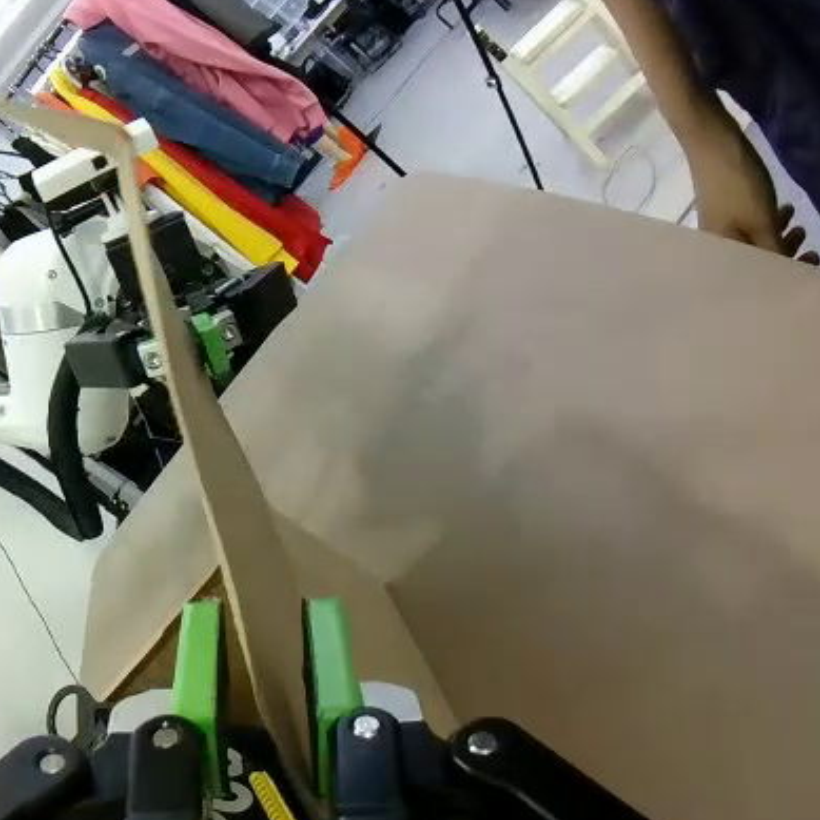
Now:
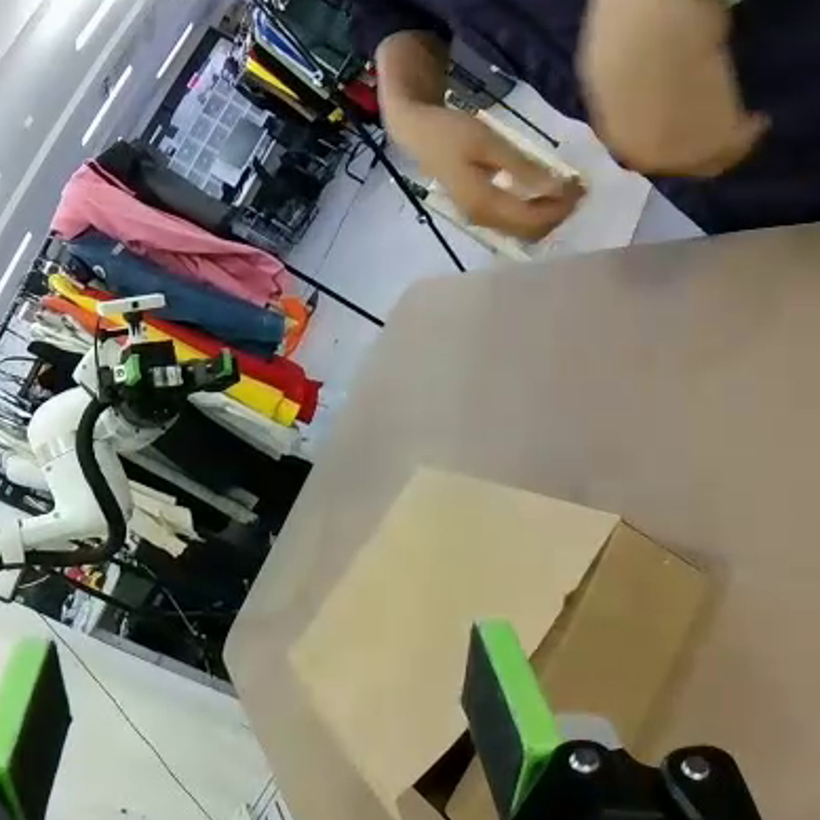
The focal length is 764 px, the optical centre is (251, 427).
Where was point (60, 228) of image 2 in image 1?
[73, 18]
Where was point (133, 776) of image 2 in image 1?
[39, 625]
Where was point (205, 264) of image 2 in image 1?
[228, 82]
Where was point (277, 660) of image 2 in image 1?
[119, 613]
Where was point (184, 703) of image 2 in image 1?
hidden
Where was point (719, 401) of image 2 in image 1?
[744, 628]
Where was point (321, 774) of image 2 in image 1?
hidden
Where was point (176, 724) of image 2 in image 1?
hidden
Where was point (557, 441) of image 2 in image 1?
[480, 516]
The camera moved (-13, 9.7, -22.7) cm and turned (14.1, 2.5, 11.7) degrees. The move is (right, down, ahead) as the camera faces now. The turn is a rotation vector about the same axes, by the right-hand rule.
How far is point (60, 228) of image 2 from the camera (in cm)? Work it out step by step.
In image 1: (73, 18)
Lens distortion: too large to triangulate
Depth by eye ≈ 207.1 cm
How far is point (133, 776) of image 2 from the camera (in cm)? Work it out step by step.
In image 1: (39, 625)
Lens distortion: too large to triangulate
Depth by eye ≈ 174.7 cm
